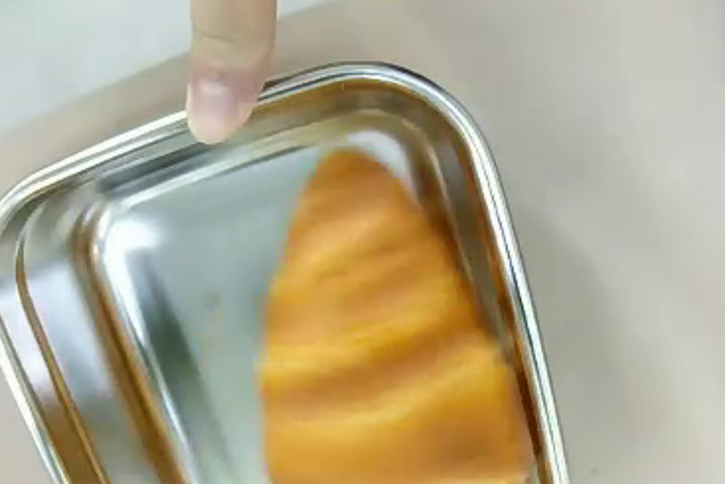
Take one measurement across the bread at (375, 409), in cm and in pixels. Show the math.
Real size ≈ 6.3 cm
Edges: (264, 419), (518, 398)
Size in pixels = sqrt((518 - 264)^2 + (419 - 398)^2) = 255 px
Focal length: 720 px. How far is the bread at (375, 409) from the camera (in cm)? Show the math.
Depth = focal length * real size / size in pixels = 720 * 6.3 / 255 = 17.8 cm
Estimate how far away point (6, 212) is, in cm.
15.8
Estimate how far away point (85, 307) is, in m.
0.202
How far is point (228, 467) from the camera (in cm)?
23.0
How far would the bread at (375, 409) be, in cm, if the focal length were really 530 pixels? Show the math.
Depth = focal length * real size / size in pixels = 530 * 6.3 / 255 = 13.1 cm
